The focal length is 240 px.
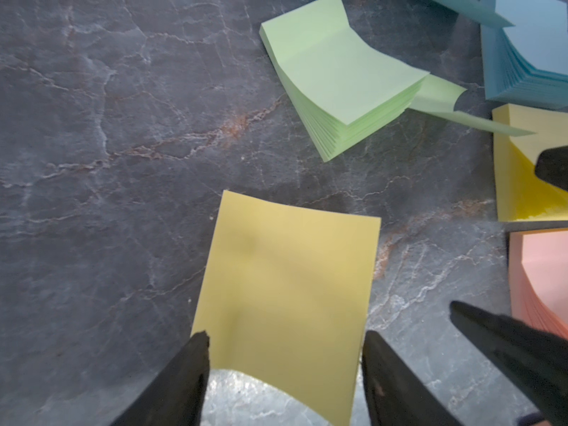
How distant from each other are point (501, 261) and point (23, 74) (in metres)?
0.292

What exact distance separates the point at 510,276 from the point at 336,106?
6.72 inches

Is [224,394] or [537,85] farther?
[537,85]

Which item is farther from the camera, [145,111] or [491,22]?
[491,22]

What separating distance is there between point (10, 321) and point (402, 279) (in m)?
0.195

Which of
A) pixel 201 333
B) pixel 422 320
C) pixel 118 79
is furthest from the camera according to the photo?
pixel 422 320

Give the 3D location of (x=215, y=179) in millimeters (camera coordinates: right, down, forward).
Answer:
(-35, -16, 123)

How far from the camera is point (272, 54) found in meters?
0.128

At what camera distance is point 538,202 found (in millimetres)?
151

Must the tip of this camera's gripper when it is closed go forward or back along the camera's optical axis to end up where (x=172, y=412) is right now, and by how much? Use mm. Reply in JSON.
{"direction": "back", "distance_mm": 29}

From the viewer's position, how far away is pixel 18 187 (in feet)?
0.335

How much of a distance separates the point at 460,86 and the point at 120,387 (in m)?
0.261

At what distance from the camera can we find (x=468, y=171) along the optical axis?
16.7 cm

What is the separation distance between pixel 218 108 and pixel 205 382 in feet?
0.389

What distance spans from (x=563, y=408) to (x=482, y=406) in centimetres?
13.0

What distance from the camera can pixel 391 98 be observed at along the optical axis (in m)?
0.110

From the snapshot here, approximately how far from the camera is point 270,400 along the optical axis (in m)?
0.125

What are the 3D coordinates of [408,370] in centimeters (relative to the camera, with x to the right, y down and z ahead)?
(3.8, 4.5, 7.5)

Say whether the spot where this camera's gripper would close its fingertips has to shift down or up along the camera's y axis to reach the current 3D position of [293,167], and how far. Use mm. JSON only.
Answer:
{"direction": "up", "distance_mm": 74}

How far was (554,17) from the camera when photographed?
0.584ft

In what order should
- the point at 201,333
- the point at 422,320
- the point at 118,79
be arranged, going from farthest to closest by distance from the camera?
the point at 422,320, the point at 118,79, the point at 201,333

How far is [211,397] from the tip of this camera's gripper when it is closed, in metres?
0.054

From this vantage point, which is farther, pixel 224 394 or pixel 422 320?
pixel 422 320

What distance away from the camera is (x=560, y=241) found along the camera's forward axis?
172 millimetres

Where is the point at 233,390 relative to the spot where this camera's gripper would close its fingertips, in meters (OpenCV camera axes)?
(-0.024, 0.034, 0.024)

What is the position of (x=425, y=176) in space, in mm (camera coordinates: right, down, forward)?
(92, -22, 158)

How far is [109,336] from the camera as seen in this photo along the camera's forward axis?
108 mm
